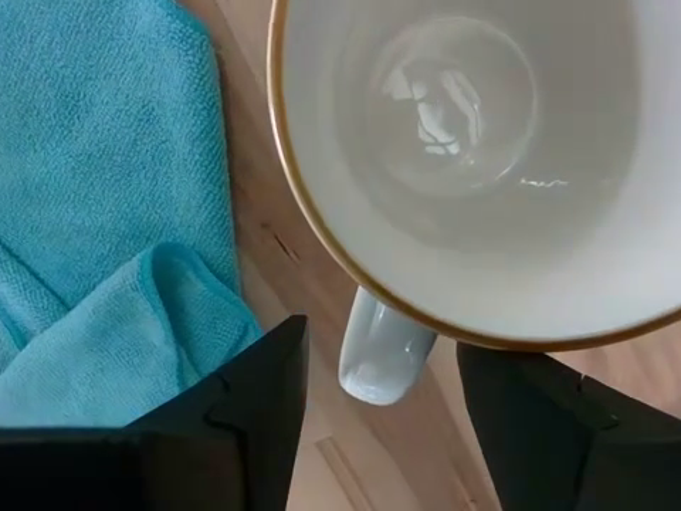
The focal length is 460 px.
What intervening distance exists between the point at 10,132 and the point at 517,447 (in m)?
0.220

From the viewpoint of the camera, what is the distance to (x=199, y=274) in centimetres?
18.9

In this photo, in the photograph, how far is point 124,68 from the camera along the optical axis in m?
0.185

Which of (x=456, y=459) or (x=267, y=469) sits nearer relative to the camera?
(x=267, y=469)

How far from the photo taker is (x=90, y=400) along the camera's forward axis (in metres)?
0.201

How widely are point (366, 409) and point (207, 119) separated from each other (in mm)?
148

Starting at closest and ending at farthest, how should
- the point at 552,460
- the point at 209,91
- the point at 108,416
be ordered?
the point at 552,460 → the point at 209,91 → the point at 108,416

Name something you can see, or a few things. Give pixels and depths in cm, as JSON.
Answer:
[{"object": "teal cloth", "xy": [48, 213], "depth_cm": 19.6}]

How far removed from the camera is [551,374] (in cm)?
7.5

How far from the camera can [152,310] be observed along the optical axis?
7.17 inches

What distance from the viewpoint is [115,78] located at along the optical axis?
18.6cm

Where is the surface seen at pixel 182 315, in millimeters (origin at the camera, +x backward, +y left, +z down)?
(-187, 64, 25)

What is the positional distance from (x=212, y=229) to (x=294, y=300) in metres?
0.048

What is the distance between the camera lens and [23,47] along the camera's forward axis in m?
0.187

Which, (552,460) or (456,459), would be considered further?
(456,459)

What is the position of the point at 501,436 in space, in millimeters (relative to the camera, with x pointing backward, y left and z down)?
(-83, -30, 33)

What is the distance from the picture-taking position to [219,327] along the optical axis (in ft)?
0.629

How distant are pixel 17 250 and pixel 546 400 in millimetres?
218
